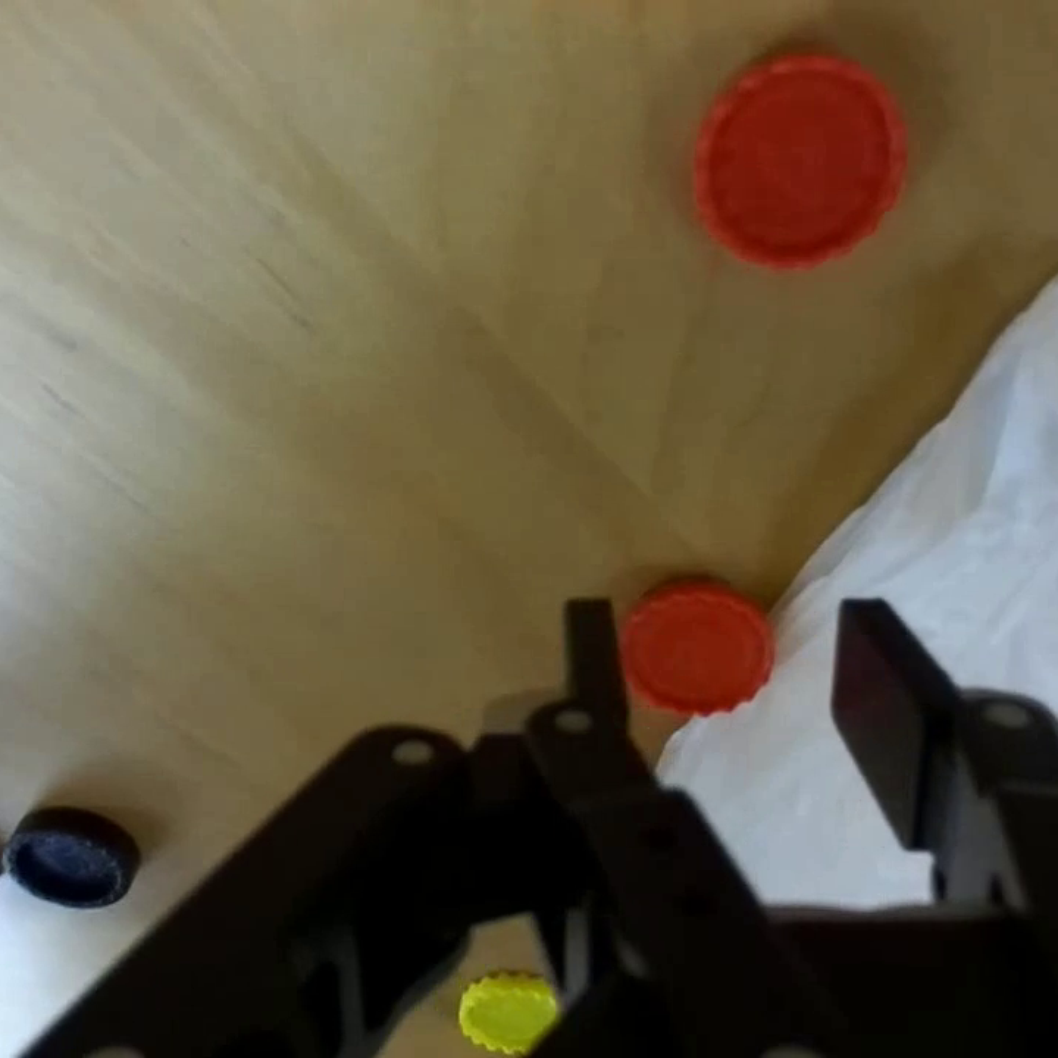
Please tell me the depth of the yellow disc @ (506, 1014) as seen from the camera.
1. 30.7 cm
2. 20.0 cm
1
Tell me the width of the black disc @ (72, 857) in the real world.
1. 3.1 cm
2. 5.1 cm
1
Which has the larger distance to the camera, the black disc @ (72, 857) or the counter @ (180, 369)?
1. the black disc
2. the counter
1
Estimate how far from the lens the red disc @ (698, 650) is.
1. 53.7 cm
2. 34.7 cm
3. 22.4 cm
3
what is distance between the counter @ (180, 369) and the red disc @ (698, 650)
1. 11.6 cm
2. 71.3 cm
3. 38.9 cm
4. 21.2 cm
1
